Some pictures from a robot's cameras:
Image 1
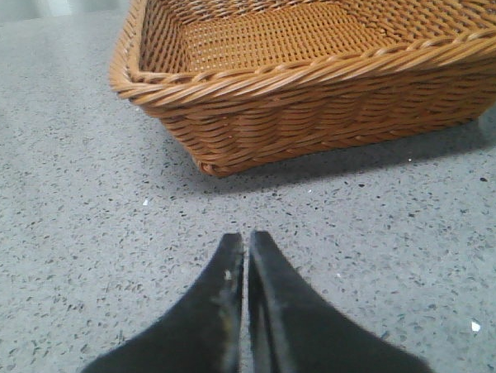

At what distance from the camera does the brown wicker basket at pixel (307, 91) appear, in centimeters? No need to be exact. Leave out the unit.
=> 18
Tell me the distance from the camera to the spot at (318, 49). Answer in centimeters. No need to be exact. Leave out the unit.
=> 33
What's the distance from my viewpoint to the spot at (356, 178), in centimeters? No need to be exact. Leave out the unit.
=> 21
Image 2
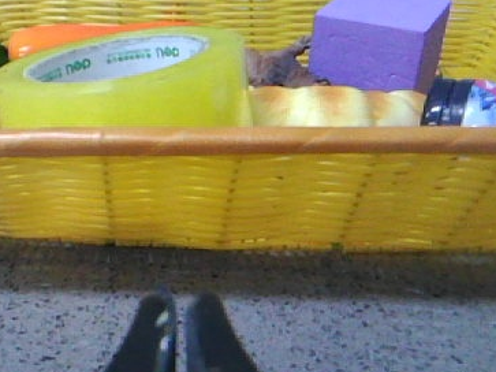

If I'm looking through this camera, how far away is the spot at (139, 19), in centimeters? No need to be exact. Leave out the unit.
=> 45
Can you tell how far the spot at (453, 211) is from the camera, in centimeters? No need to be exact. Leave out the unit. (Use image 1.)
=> 19
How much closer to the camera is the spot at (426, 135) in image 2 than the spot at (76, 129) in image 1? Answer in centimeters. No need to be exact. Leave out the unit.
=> 7
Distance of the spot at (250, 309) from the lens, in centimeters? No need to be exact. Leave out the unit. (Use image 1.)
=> 11
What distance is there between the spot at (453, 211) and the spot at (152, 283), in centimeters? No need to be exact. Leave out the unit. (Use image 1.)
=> 14
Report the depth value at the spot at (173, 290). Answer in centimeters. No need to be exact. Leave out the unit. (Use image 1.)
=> 17
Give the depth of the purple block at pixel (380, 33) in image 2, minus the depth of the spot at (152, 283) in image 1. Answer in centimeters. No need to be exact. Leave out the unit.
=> 20
